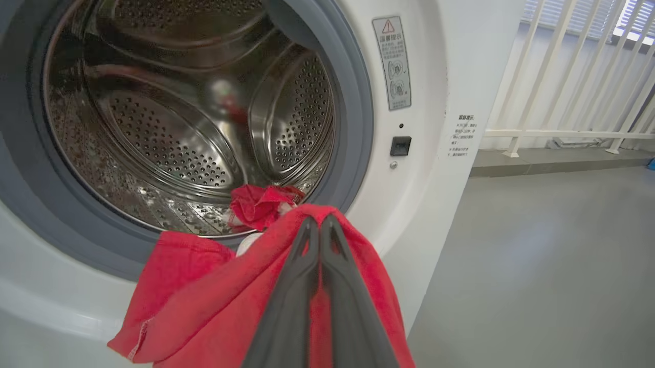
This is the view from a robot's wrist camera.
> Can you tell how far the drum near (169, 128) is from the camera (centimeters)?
The depth is 45.8cm.
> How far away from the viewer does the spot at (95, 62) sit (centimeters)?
35.0cm from the camera.
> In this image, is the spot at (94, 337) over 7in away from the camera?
yes
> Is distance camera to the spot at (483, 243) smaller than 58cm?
no
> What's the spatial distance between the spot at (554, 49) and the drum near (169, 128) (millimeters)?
I get 1458mm.
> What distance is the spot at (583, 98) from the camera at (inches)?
It's roughly 47.3in from the lens.
